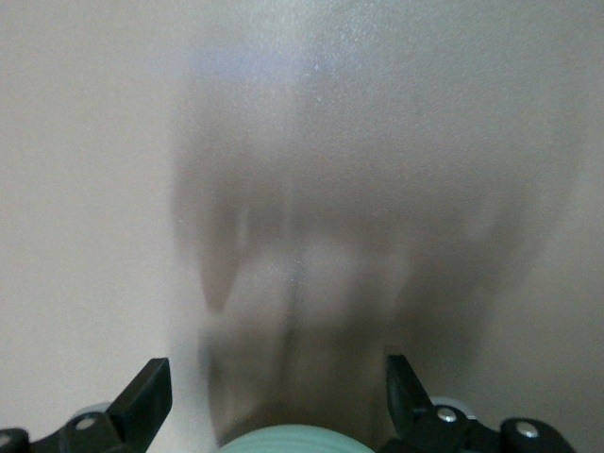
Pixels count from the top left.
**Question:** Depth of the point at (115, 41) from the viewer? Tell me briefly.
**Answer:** It's roughly 14.3cm from the lens.

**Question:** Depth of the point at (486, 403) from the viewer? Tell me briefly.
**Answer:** It's roughly 16.7cm from the lens.

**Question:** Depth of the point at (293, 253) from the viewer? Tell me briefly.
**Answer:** It's roughly 15.9cm from the lens.

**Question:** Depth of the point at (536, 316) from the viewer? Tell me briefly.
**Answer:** It's roughly 15.3cm from the lens.

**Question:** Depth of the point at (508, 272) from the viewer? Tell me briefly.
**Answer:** It's roughly 14.9cm from the lens.

